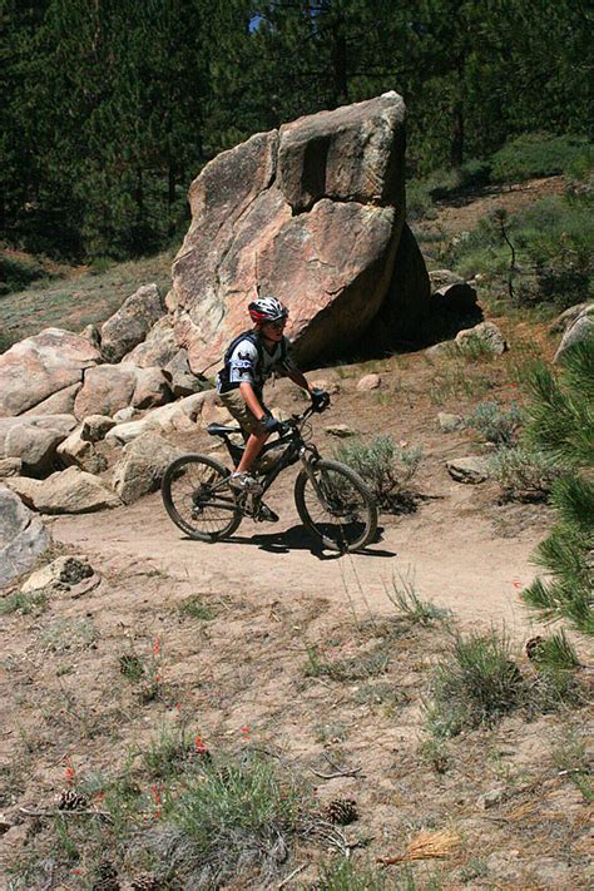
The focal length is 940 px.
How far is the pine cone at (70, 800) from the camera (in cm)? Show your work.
Edge pixels: (57, 802), (87, 802)
Actual span ~ 13.0 cm
Span in pixels = 87 - 57 = 30 px
Distance from the camera = focal length * actual span / span in pixels = 940 * 13.0 / 30 = 407.3 cm
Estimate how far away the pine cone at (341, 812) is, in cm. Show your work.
Edge pixels: (325, 812), (357, 812)
Actual span ~ 12.5 cm
Span in pixels = 357 - 325 = 32 px
Distance from the camera = focal length * actual span / span in pixels = 940 * 12.5 / 32 = 367.2 cm
